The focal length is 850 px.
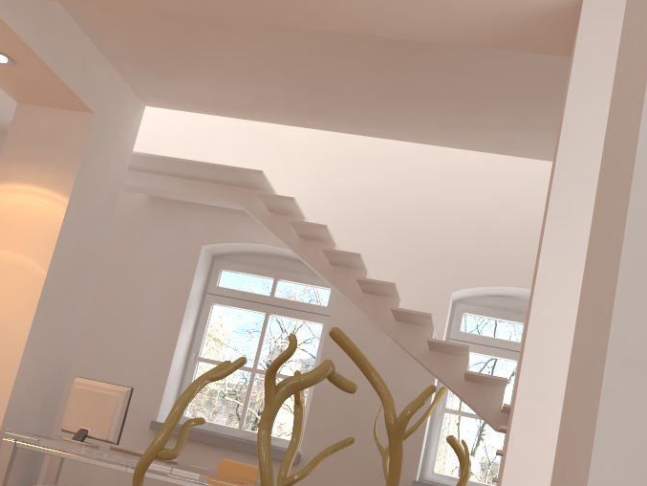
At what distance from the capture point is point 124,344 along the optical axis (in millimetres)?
7582

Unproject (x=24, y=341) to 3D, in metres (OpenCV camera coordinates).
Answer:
(-2.01, 0.66, 5.66)

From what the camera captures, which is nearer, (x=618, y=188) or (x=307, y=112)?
(x=618, y=188)

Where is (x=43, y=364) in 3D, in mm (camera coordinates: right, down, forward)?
(-1969, 850, 5916)

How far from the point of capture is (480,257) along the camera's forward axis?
726 centimetres

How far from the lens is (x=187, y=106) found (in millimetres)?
6653

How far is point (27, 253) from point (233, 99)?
185 cm

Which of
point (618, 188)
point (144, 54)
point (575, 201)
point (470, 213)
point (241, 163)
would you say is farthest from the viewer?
point (241, 163)

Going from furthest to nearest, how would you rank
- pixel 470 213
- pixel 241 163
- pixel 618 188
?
pixel 241 163
pixel 470 213
pixel 618 188

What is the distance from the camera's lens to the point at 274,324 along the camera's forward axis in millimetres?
9587

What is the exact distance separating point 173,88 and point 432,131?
6.41 feet

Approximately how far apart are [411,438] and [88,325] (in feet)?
10.1

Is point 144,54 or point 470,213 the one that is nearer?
point 144,54

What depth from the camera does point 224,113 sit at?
662cm

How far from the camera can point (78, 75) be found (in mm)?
5788

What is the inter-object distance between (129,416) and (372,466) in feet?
7.15

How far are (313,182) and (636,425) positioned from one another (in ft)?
23.3

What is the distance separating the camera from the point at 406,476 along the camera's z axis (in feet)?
22.4

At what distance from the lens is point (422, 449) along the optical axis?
22.9 feet

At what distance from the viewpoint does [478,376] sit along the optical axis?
593 centimetres

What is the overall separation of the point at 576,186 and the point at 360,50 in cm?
226

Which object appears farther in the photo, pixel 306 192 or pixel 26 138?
pixel 306 192

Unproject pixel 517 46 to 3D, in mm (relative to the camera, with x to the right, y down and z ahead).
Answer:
(895, -905, 3948)
